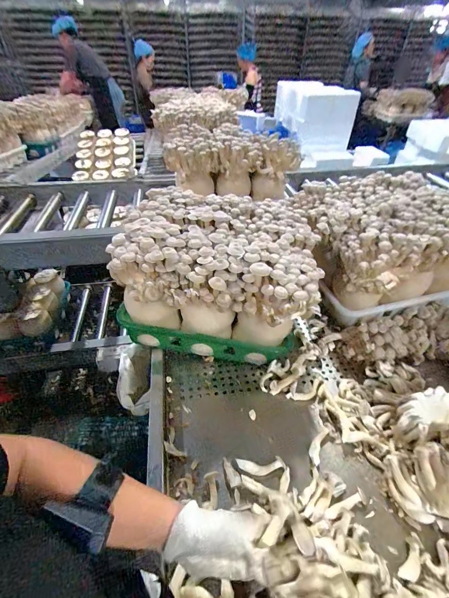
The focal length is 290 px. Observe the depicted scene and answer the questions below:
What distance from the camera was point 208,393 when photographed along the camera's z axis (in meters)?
0.706

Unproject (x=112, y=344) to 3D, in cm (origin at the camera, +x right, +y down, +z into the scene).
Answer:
(-57.4, 23.1, 149.5)

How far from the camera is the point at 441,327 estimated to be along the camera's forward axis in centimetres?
84.9

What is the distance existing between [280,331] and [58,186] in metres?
1.415

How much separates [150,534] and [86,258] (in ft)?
3.258

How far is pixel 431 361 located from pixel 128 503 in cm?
81.6

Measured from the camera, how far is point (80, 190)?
4.808ft

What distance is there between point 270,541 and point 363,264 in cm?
58.1

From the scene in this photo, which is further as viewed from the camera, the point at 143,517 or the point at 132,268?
the point at 132,268

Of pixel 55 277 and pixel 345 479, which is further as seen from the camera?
pixel 55 277

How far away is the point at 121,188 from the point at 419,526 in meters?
1.664

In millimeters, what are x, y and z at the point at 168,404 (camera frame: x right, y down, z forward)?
(-131, 247, 682)

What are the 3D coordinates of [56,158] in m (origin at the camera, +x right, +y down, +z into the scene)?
(-1.355, -1.131, 2.351)

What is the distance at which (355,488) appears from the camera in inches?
21.45

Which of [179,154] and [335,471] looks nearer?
[335,471]

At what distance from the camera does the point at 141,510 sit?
0.335m

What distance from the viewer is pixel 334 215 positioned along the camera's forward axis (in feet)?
2.624

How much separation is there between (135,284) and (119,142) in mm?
2388

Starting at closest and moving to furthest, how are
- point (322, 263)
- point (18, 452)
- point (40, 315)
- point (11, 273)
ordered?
point (18, 452) < point (322, 263) < point (11, 273) < point (40, 315)

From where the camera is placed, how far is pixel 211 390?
2.340ft

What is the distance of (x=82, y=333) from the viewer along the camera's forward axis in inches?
80.21

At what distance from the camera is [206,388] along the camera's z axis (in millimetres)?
715

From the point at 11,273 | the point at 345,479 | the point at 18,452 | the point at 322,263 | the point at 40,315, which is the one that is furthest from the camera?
the point at 40,315
